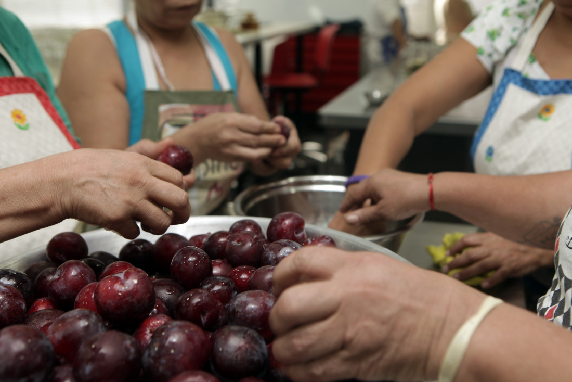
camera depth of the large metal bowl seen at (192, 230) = 0.715 metres.
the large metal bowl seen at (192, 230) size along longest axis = 0.460 metres.
